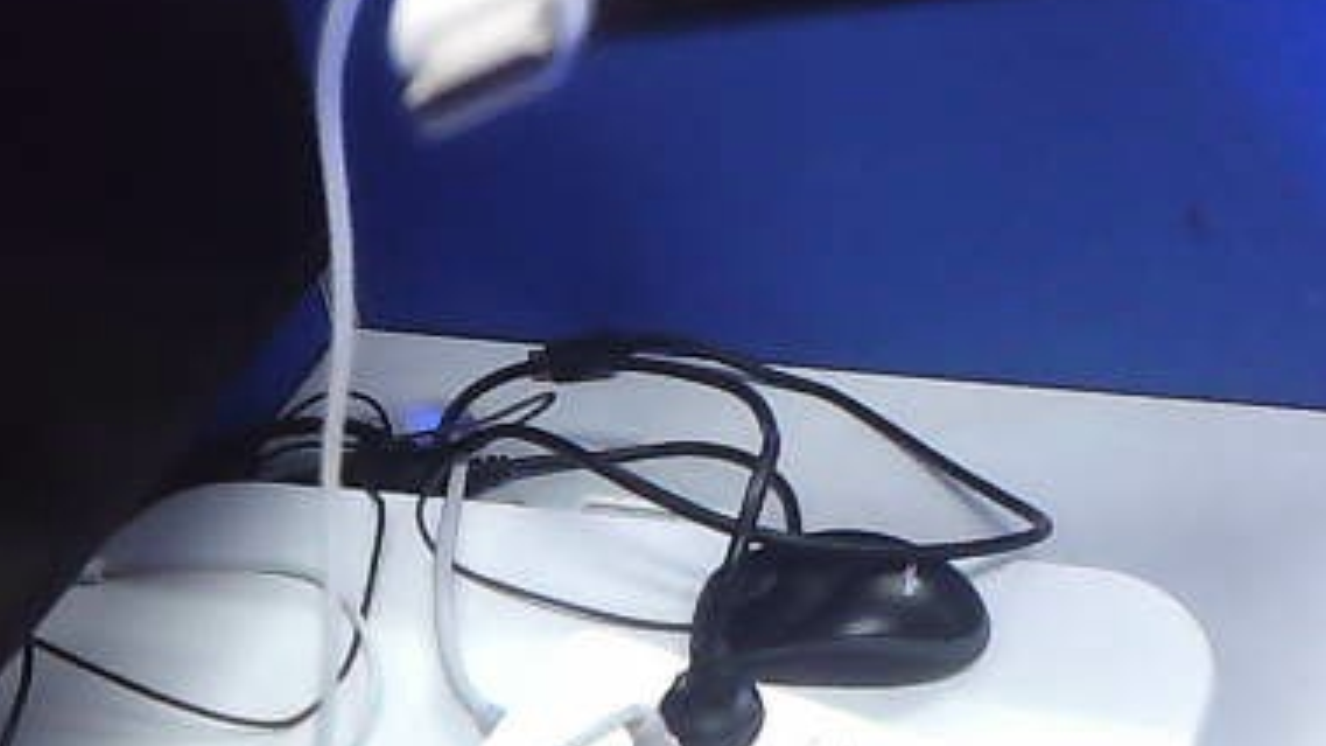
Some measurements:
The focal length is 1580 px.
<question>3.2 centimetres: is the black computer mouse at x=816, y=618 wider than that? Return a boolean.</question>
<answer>True</answer>
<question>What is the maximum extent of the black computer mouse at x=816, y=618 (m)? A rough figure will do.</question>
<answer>0.10</answer>
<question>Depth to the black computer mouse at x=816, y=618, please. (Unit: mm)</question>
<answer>582</answer>
